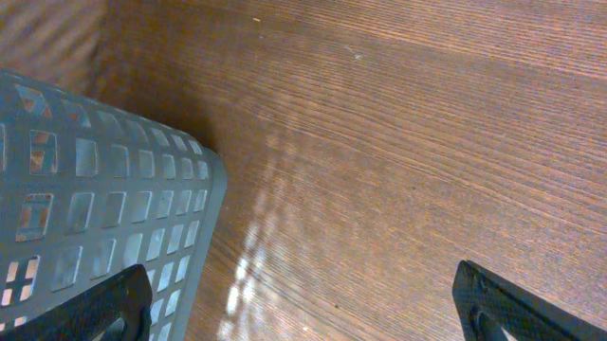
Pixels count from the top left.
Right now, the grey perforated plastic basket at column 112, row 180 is 162 mm from the gripper tips.
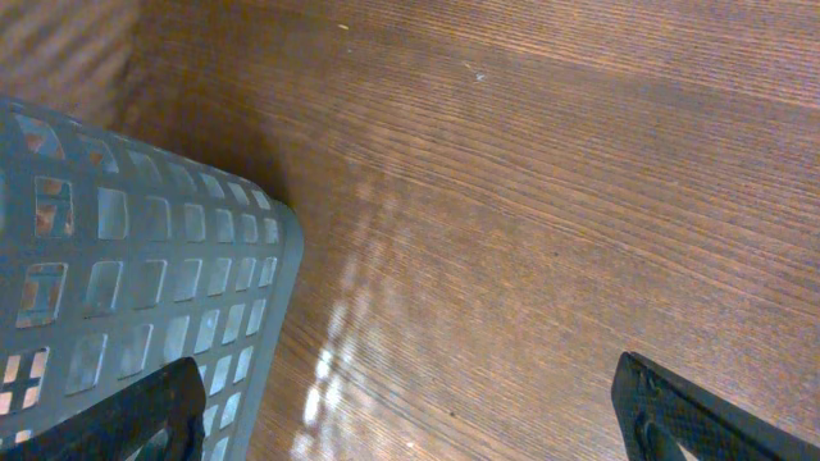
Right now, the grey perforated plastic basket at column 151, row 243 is 164 mm from the gripper tips.
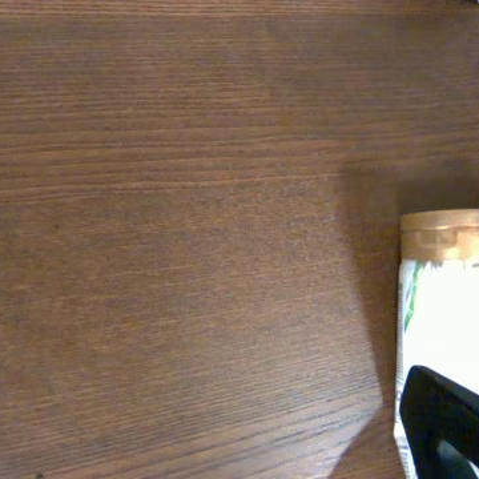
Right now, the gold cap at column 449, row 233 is 204 mm from the gripper tips.
